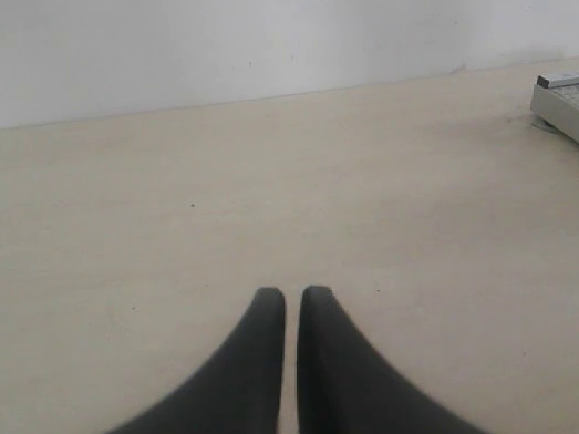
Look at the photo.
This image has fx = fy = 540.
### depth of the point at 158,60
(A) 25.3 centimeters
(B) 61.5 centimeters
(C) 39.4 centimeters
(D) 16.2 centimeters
B

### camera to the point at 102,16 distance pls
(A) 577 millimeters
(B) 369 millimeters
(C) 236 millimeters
A

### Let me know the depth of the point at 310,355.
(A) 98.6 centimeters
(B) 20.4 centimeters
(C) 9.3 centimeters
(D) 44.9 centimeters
C

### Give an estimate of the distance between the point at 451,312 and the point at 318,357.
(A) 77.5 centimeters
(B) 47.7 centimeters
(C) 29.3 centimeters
C

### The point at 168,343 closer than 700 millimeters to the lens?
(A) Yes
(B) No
A

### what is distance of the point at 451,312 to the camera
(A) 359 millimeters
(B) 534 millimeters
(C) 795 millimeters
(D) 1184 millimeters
A

